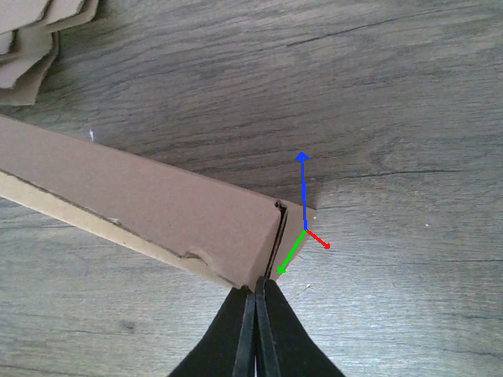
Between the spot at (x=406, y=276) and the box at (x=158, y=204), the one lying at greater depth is the spot at (x=406, y=276).
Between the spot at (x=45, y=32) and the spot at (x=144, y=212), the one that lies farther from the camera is the spot at (x=45, y=32).
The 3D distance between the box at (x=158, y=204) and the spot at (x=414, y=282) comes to 181mm.
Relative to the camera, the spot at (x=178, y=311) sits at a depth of 252mm.
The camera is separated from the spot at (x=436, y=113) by 199mm.
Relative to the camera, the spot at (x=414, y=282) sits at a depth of 202mm.
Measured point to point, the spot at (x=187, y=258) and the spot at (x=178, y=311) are 190mm apart.
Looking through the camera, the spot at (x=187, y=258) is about 86mm away.
